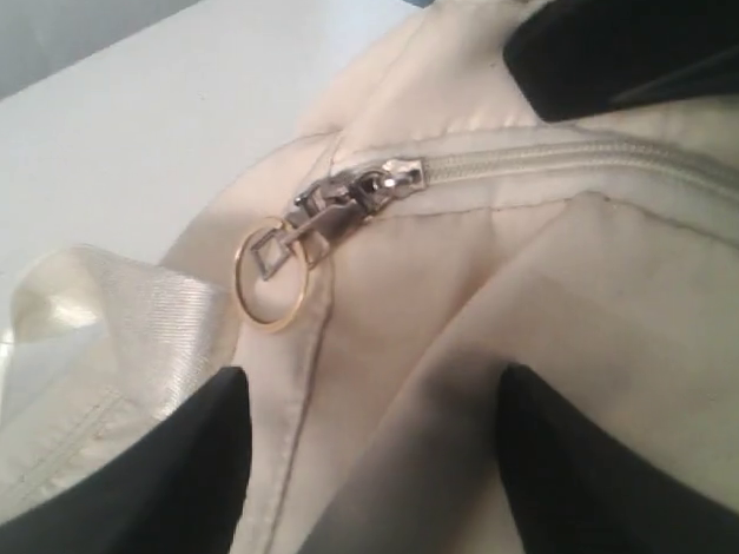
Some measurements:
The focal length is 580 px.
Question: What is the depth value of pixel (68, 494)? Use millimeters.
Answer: 72

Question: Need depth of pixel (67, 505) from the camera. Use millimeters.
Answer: 71

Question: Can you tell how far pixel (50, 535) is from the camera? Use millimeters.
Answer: 64

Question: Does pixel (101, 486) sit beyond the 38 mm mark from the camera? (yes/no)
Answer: yes

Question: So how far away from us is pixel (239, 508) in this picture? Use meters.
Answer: 0.114

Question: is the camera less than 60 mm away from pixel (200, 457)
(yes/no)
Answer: no

